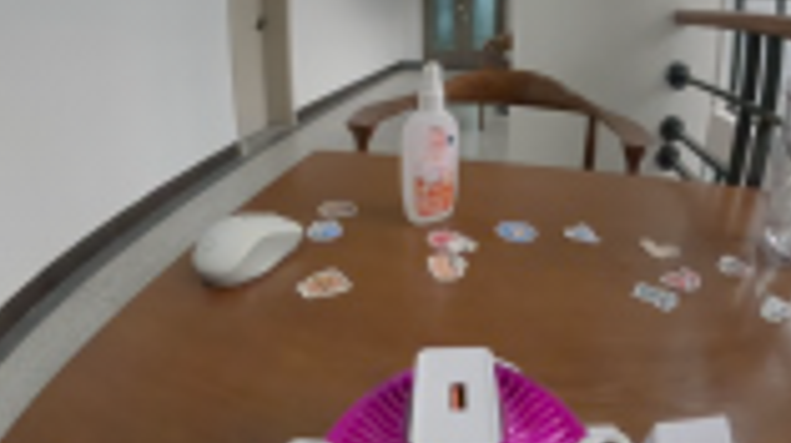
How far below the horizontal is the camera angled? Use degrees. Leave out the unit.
26
